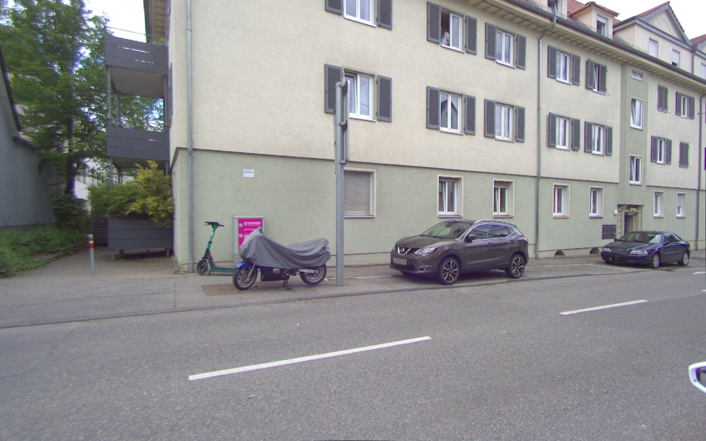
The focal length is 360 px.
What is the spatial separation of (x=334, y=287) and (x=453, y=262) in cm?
320

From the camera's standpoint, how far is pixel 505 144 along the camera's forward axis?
1466cm

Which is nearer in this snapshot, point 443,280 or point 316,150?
point 443,280

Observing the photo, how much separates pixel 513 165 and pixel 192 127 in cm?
1206

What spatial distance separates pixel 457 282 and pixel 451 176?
17.9ft

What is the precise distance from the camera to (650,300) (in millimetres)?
7467

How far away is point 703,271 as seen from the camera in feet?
41.6

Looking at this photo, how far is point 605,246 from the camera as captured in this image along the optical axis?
15.0 m

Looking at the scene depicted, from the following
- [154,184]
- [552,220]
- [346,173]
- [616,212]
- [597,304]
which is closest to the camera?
[597,304]

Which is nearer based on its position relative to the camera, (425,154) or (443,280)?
(443,280)

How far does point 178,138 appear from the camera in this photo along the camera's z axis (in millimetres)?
8900

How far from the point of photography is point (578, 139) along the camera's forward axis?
17.2 meters

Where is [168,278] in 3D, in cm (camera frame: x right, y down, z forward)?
(-431, 122, 834)

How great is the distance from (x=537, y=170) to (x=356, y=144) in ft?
29.2

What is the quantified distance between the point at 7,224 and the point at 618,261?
897 inches

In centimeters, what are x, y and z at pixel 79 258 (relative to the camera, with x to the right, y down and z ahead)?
(-951, 117, 1247)

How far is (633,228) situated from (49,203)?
28.3 metres

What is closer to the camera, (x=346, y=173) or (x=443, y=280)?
(x=443, y=280)

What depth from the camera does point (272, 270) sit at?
7.58 meters

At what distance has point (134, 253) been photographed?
47.4 ft

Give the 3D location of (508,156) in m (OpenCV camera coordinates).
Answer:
(6.21, -2.60, 14.73)

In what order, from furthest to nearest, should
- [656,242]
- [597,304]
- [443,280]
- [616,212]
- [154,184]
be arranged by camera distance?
[616,212] → [656,242] → [154,184] → [443,280] → [597,304]

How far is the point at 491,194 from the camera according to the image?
14.4 m
